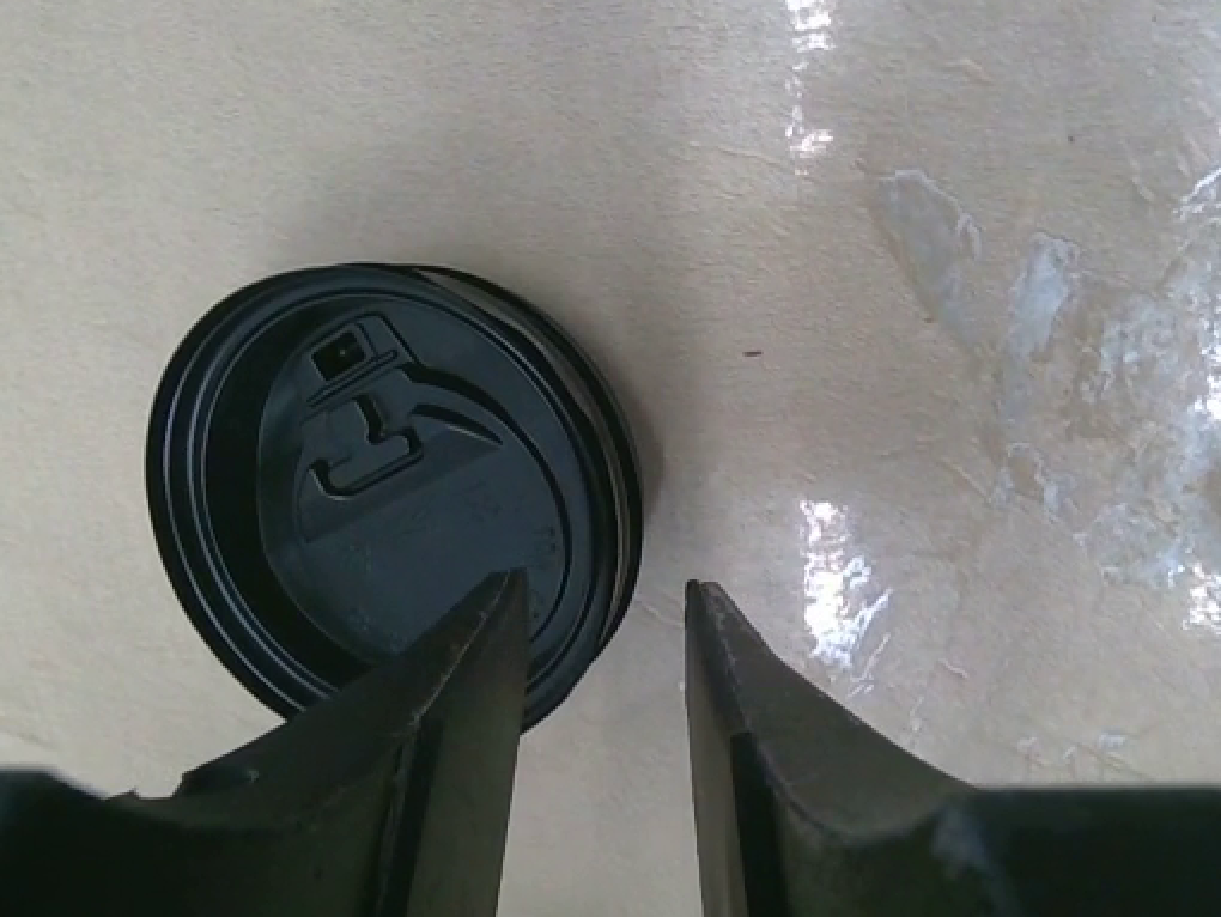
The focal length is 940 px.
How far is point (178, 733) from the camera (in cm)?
24.3
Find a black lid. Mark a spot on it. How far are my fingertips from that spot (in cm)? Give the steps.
Where the fingertips would meet: pixel (605, 600), depth: about 14.8 cm
Black lid: pixel (379, 436), depth: about 17.4 cm
Ahead = object depth - fingertip depth = 17.4 - 14.8 = 2.6 cm
Right of the fingertips: about -4.4 cm
Down from the fingertips: about -2.6 cm
Distance = sqrt(ahead^2 + right^2 + down^2) = sqrt(2.6^2 + (-4.4)^2 + (-2.6)^2) = 5.7 cm
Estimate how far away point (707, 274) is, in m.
0.173
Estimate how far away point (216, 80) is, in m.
0.181
